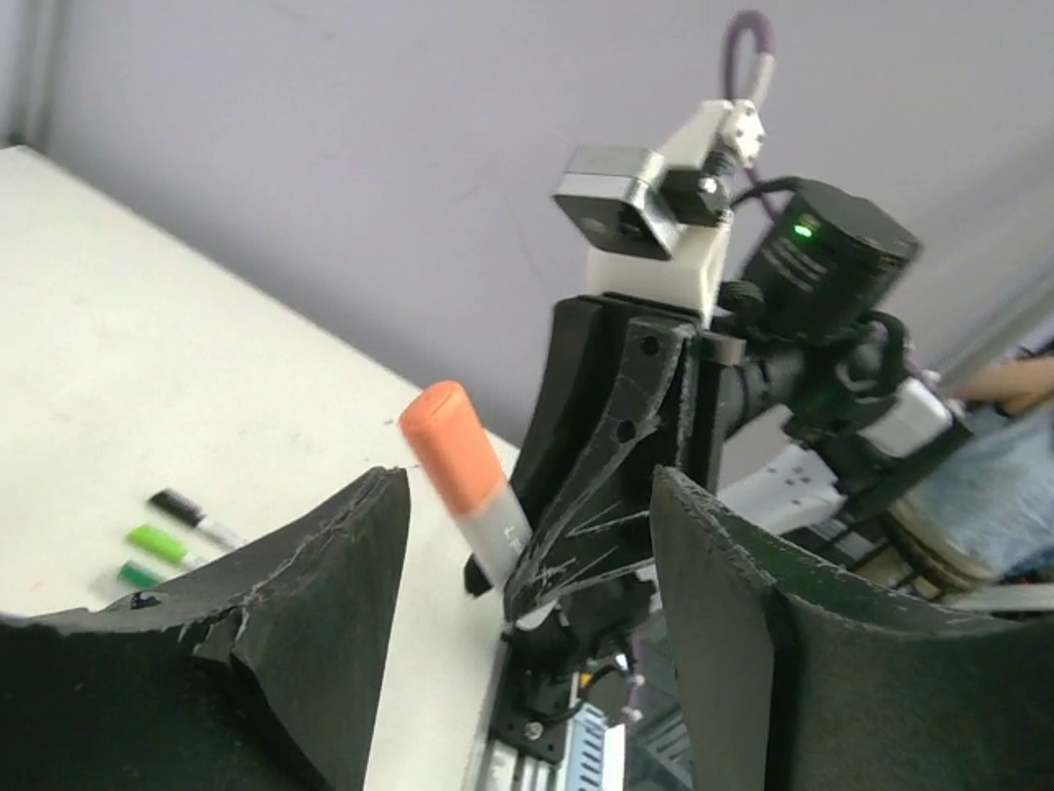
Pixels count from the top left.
[request] open gripper how much for the orange cap? I need it in meters.
[reply] 0.023
[request] The orange cap — depth? I need it in meters.
[reply] 0.194
